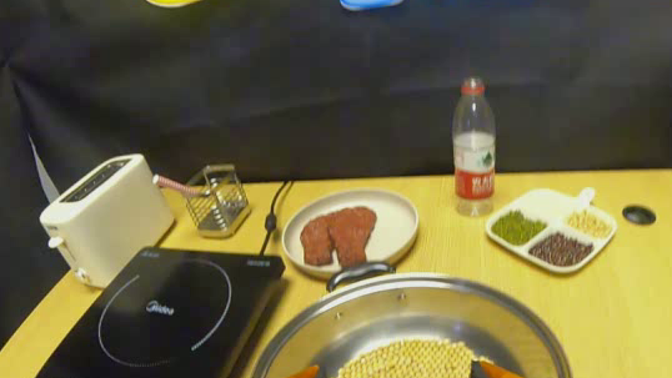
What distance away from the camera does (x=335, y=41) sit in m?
0.611

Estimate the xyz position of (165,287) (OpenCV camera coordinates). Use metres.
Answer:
(-0.223, 0.139, 0.469)

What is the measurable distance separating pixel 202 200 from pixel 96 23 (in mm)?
479

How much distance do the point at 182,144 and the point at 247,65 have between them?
23.2 centimetres

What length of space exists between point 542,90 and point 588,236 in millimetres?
281

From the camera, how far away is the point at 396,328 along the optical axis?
410mm

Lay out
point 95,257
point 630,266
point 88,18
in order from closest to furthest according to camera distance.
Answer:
point 630,266 < point 95,257 < point 88,18

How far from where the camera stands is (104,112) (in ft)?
2.474

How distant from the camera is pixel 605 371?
0.952ft

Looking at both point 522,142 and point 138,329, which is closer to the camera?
point 138,329

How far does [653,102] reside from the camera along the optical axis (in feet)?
1.654

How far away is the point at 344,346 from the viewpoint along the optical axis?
40.3cm

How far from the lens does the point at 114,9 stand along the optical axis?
24.14 inches

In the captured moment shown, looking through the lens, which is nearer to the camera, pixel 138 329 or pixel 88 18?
pixel 138 329

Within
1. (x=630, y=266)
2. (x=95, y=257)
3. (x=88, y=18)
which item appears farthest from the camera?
(x=88, y=18)

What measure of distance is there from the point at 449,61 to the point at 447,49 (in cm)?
2.4

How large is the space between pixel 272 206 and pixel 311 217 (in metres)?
0.082

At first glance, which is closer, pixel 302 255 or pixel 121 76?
pixel 302 255

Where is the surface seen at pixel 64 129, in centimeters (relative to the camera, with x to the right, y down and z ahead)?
(-61.5, -15.7, 73.6)

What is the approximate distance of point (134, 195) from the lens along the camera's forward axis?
60.5 centimetres

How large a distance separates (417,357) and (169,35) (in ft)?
2.310

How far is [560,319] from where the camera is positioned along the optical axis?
37.1 centimetres

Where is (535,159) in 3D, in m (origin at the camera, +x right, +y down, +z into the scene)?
(0.347, -0.063, 0.638)
